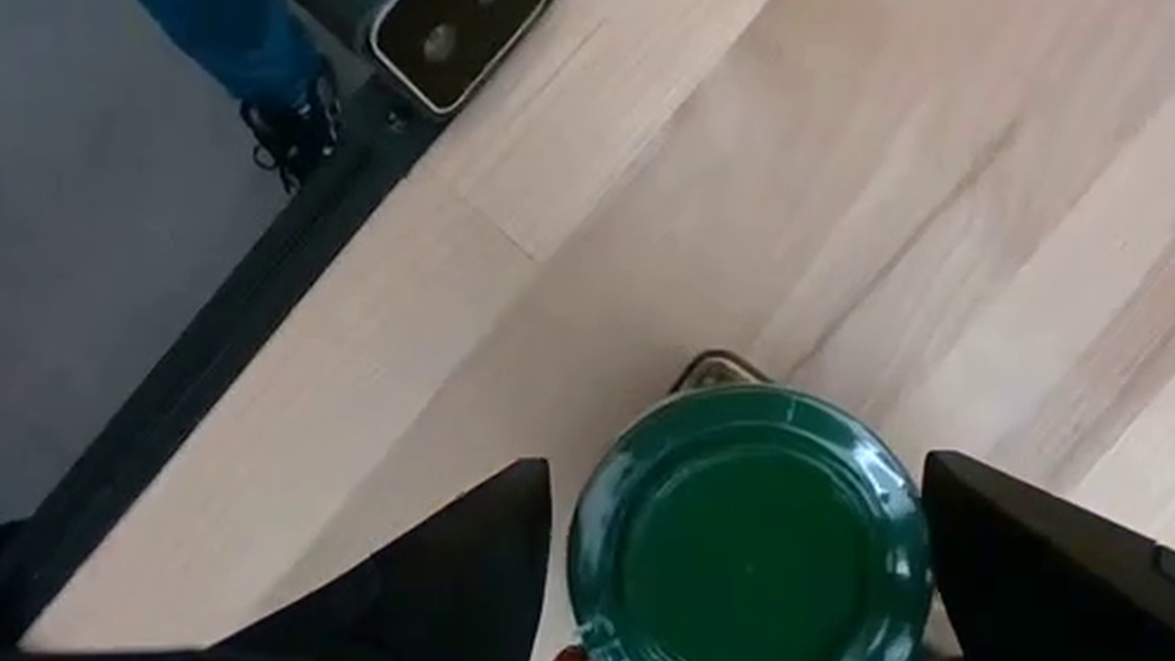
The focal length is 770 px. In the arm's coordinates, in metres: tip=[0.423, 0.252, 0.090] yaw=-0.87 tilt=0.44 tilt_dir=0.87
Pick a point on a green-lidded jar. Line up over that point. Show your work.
Green-lidded jar: at (749, 567)
Where the gripper would land: (732, 488)
Error right in the image ≈ 0.002 m
Error up in the image ≈ -0.007 m
Image right, in the arm's axes = (cos(yaw), sin(yaw)) = (cos(-0.87), sin(-0.87)) = (0.645, -0.764)
Image up, in the arm's axes = (-sin(yaw), cos(yaw)) = (0.764, 0.645)
Move = error right × image right + error up × image up = 0.002 × (0.645, -0.764) + (-0.007) × (0.764, 0.645) = (-0.004, -0.006) m
Target = tip + move = (0.423, 0.252) + (-0.004, -0.006) = (0.419, 0.246) m
Distance to move = √((-0.004)² + (-0.006)²) = 0.007 m
Lined up before the move (within 0.02 m)? 0.007 < 0.02, so yes
